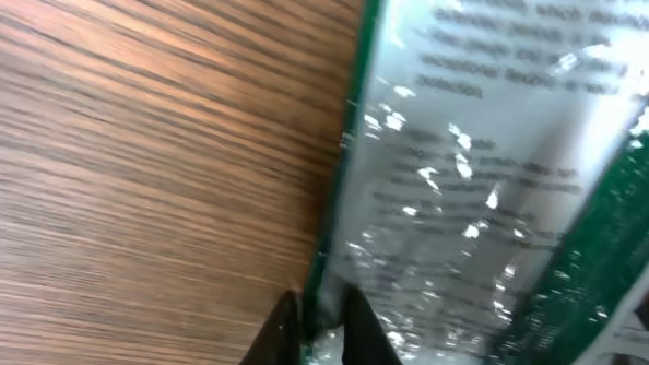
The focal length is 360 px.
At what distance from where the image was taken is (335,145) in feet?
0.27

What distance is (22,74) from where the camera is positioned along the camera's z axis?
0.217 ft

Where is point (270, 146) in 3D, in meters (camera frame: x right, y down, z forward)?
(-0.012, -0.008, 0.080)

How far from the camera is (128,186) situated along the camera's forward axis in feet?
0.25

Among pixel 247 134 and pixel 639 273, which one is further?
pixel 639 273

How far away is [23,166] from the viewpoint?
72 millimetres

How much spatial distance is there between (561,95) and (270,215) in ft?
0.24

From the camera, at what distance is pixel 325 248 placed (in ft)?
0.28

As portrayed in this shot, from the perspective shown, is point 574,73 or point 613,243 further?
point 613,243

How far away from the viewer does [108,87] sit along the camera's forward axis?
2.75 inches

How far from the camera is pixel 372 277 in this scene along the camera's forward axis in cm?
9.0

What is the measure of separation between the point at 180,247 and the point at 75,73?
0.04m

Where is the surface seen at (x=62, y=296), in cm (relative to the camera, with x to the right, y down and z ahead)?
(-6.3, 2.8, 8.4)

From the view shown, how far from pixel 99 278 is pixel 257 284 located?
38 mm

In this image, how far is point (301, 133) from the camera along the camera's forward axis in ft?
0.27

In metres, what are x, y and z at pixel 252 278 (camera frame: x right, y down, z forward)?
(-0.019, 0.025, 0.092)

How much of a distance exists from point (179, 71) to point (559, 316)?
12.4 cm

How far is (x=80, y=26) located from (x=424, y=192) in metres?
0.08

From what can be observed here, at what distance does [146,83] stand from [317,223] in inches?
1.94

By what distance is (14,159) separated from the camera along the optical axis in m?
0.07

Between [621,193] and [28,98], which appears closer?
[28,98]
